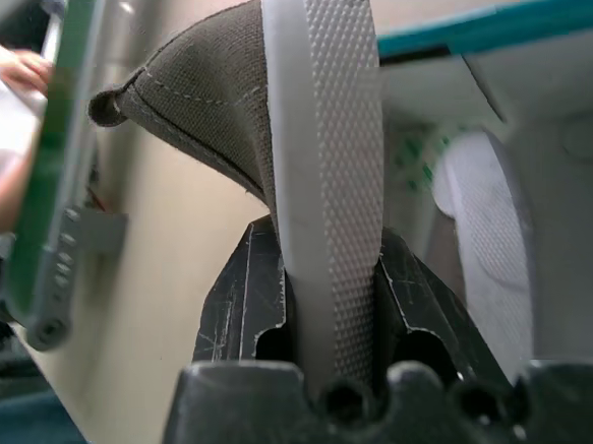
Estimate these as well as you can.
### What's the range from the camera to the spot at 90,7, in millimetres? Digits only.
380

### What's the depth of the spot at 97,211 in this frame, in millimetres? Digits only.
389

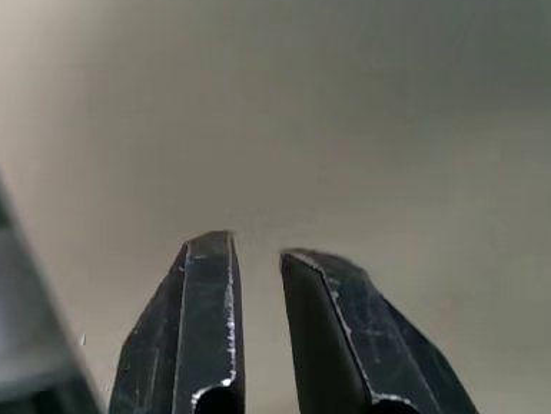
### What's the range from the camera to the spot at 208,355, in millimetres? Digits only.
64

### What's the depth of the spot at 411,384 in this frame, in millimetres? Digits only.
66

